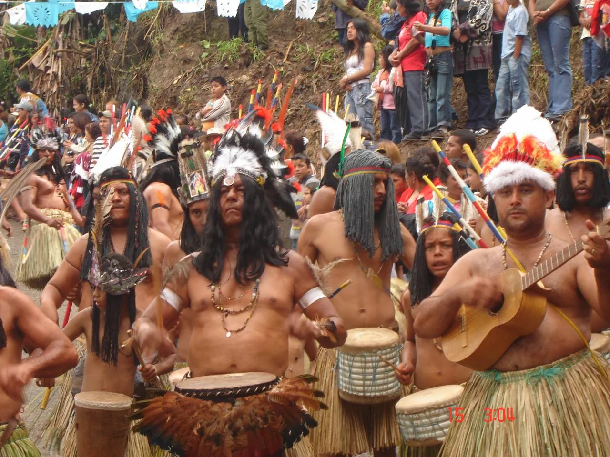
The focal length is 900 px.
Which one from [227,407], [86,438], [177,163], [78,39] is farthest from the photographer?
[78,39]

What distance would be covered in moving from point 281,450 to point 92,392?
1429 millimetres

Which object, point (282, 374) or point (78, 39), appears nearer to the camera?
point (282, 374)

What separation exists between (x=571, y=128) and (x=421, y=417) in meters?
5.13

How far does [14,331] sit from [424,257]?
2.49 metres

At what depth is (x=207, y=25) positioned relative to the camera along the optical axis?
19375mm

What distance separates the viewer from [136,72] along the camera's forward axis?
2050 cm

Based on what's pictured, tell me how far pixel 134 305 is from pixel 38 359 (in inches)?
57.4

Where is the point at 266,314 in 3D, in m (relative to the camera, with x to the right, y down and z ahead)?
(-0.18, 0.41, 4.33)

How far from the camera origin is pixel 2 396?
12.3 feet

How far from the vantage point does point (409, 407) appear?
4.66 meters

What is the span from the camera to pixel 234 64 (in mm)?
17453

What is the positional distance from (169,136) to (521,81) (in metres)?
4.70

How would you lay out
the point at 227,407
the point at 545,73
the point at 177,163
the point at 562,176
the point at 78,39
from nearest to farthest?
the point at 227,407 → the point at 562,176 → the point at 177,163 → the point at 545,73 → the point at 78,39

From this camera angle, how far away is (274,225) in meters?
4.59

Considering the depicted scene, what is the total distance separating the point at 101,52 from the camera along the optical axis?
70.8 ft

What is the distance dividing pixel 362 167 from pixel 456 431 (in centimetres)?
247

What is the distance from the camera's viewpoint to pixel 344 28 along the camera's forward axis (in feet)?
46.5

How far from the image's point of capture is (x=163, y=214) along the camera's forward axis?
7793mm

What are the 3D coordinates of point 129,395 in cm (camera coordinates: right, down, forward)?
(-101, 96, 518)

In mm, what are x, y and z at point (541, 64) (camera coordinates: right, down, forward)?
(3205, -2228, 12242)
